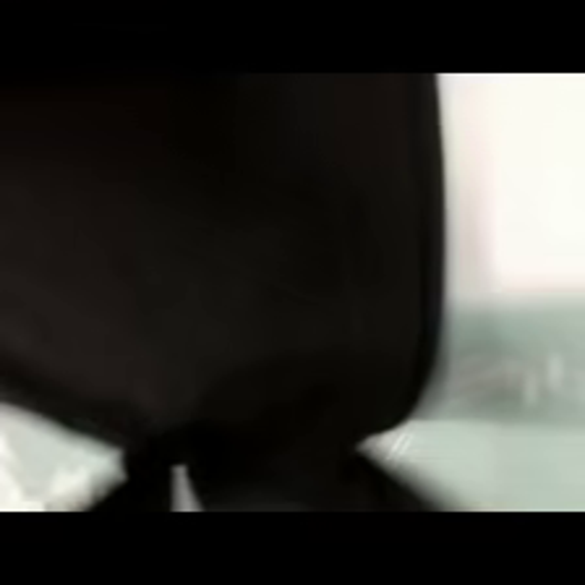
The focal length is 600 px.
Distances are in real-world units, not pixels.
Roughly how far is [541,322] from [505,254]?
0.058ft

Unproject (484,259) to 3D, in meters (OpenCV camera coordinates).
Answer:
(0.049, -0.014, 0.128)

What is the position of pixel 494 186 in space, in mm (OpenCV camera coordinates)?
(48, -27, 119)

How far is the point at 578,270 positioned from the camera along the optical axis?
0.391 feet

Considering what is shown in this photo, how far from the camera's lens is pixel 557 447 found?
0.145 meters

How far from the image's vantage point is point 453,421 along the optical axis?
15.4cm

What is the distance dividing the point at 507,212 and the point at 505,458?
6.8cm

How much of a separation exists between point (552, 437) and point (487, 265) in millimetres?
48

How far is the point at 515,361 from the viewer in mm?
138

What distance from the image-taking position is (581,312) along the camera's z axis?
124mm

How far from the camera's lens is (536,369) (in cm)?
13.6

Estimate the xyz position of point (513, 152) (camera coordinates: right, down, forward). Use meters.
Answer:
(0.049, -0.033, 0.113)

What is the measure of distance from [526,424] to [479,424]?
0.036ft

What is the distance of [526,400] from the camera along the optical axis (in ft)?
0.466

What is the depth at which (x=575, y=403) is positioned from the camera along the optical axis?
0.136 meters

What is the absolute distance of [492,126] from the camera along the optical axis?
0.113m

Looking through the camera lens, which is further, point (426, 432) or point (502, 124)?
point (426, 432)

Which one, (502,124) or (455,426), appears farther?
(455,426)

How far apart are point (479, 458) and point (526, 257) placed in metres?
0.061

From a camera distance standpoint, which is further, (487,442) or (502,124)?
(487,442)
